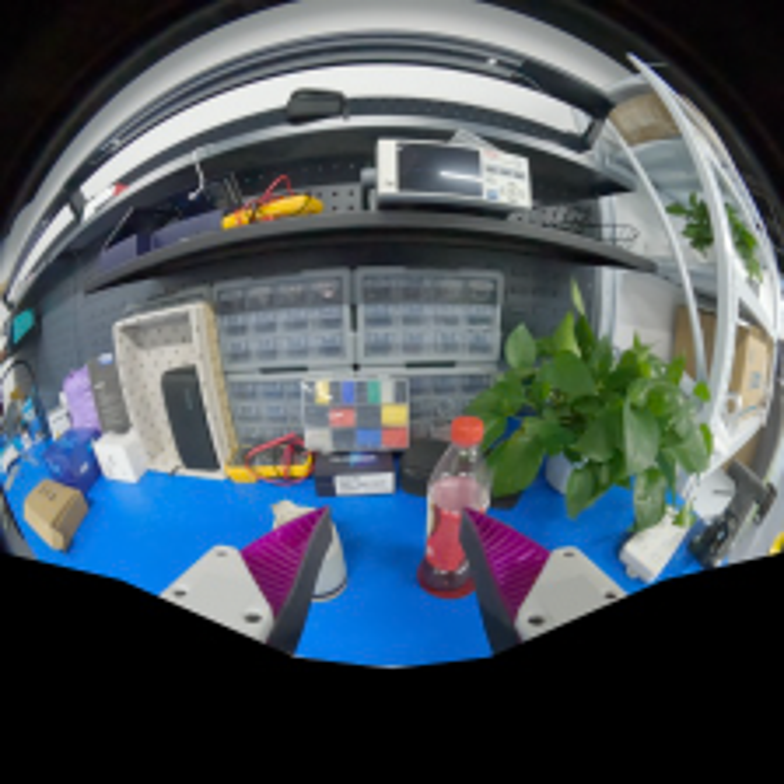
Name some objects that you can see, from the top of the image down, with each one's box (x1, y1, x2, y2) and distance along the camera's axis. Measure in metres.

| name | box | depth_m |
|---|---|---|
| yellow multimeter | [224, 196, 322, 231] | 0.388 |
| clear plastic drawer cabinet | [354, 266, 504, 364] | 0.555 |
| clear plastic drawer cabinet | [214, 270, 354, 371] | 0.544 |
| green potted plant | [466, 284, 714, 528] | 0.253 |
| beige plastic crate | [112, 301, 238, 480] | 0.509 |
| black power bank | [161, 368, 220, 472] | 0.480 |
| colorful component organizer box | [301, 378, 410, 452] | 0.553 |
| plastic bottle with red cap | [416, 416, 490, 598] | 0.264 |

